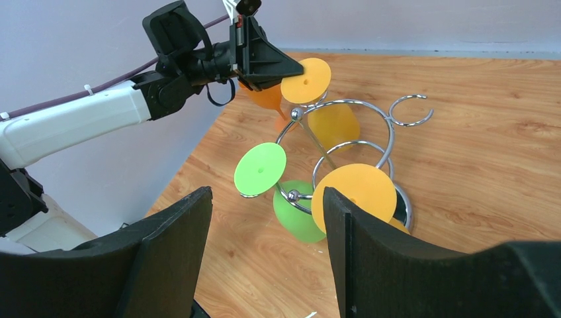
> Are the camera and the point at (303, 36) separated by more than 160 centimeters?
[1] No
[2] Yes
1
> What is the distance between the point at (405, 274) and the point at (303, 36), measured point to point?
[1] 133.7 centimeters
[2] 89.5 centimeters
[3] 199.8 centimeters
2
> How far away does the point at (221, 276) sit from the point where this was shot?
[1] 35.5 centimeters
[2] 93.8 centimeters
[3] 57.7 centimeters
3
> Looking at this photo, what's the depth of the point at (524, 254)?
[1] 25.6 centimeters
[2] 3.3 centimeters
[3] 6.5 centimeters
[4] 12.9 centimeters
2
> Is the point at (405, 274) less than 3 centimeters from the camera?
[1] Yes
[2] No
2
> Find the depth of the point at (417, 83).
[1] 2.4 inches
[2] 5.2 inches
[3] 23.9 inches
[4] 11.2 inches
3
